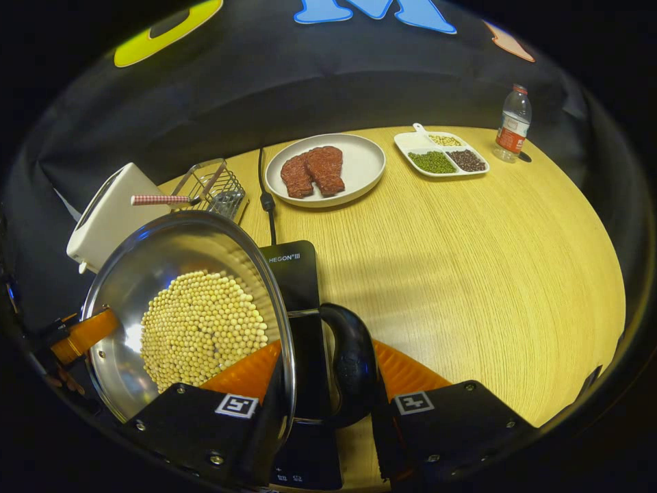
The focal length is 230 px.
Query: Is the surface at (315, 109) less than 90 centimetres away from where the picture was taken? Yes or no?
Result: yes
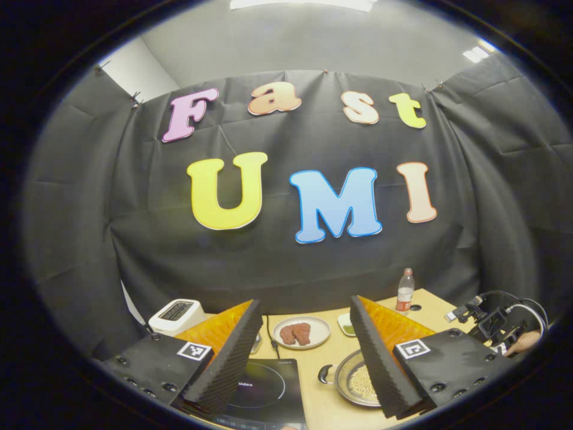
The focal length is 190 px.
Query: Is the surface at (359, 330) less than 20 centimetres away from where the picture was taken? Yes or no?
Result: yes
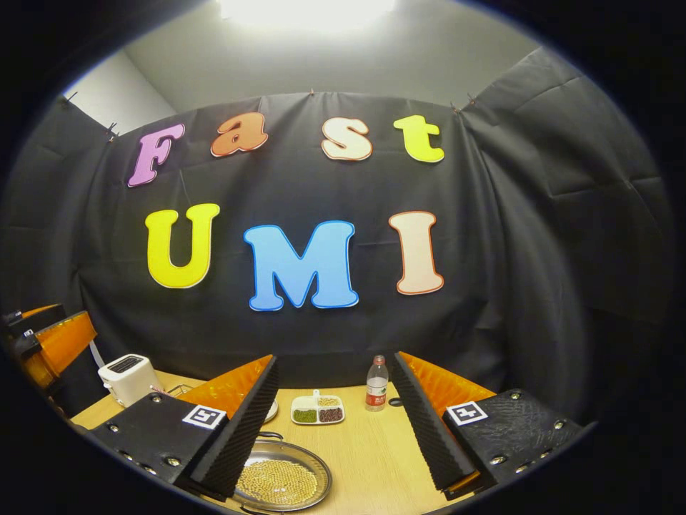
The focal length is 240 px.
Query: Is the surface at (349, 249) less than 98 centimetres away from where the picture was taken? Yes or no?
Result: yes
